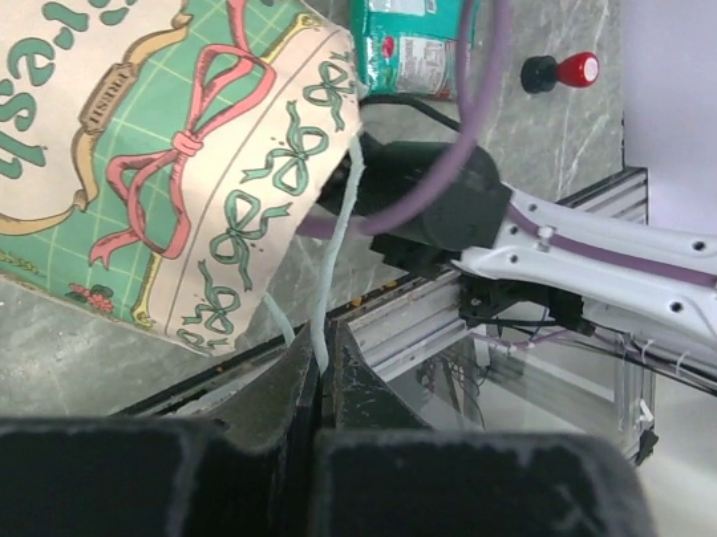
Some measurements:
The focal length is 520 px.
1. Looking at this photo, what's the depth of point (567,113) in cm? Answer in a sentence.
The range from the camera to point (567,113) is 64.9 cm.
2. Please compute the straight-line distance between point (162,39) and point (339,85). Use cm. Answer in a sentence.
Measured point to point, point (162,39) and point (339,85) are 5.6 cm apart.
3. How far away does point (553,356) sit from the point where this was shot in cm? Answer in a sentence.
The estimated depth of point (553,356) from the camera is 114.4 cm.
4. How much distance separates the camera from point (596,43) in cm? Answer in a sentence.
The depth of point (596,43) is 65.2 cm.
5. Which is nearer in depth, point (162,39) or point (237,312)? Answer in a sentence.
Looking at point (162,39) and point (237,312), what sits nearer the lens is point (162,39).
